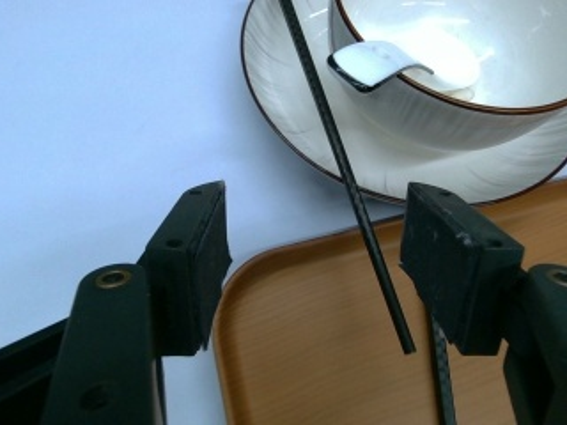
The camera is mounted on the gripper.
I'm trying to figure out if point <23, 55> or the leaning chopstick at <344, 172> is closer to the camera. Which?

the leaning chopstick at <344, 172>

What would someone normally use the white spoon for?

It's normally used for scooping up soup or other food to eat.

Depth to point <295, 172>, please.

19.9 cm

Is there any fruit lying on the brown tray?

No, there isn't any fruit on the tray.

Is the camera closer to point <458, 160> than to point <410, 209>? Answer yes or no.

no

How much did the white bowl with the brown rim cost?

Can't tell from the photo.

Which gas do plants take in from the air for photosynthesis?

Carbon dioxide

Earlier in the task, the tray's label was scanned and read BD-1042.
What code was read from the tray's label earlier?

BD-1042

